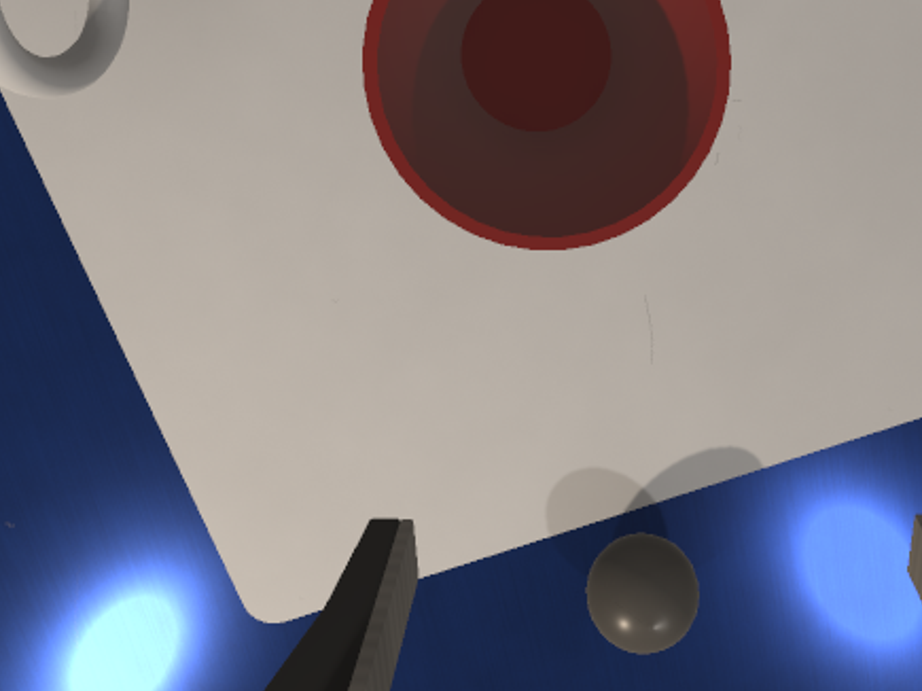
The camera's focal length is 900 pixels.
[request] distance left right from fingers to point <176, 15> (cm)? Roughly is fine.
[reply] left 14 cm
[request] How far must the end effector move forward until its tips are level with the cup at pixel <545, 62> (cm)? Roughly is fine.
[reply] 18 cm
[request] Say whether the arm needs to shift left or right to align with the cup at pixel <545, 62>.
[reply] left
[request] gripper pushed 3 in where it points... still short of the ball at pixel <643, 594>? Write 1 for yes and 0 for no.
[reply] 1
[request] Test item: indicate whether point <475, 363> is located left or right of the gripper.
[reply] left
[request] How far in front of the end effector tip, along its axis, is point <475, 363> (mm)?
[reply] 167 mm
